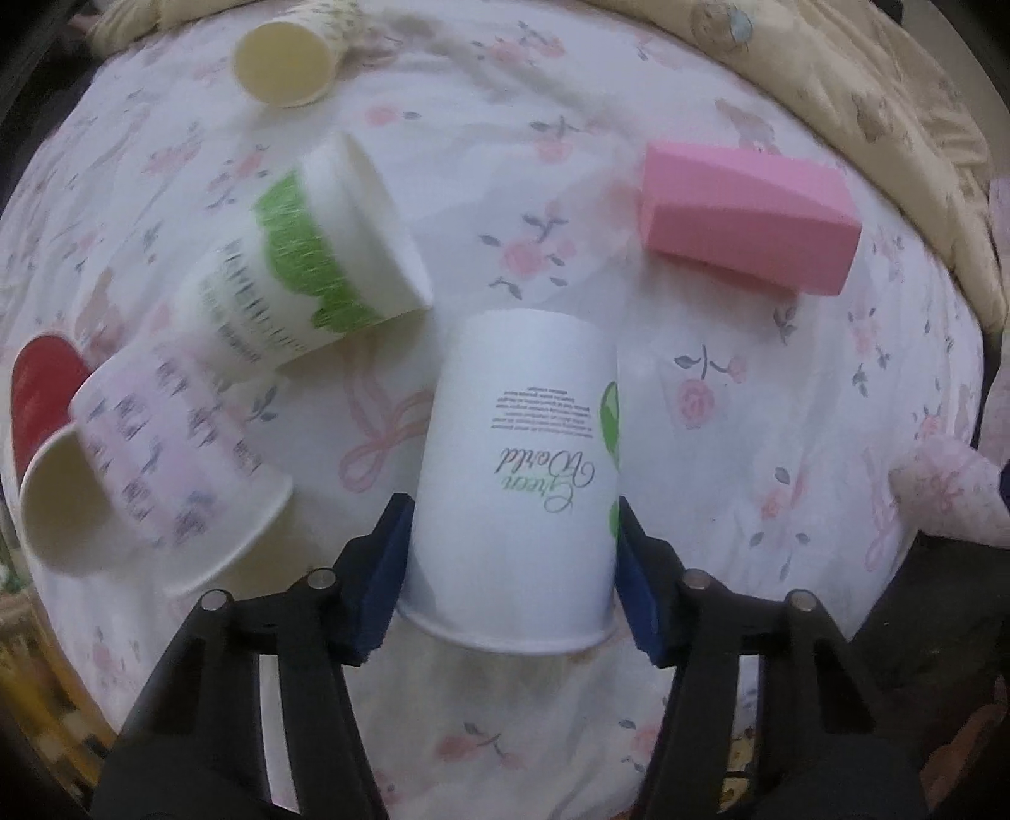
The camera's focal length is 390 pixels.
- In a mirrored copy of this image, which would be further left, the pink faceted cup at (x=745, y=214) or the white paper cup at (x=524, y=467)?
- the pink faceted cup
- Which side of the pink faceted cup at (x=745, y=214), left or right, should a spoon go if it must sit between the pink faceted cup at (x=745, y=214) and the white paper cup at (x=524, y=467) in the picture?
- left
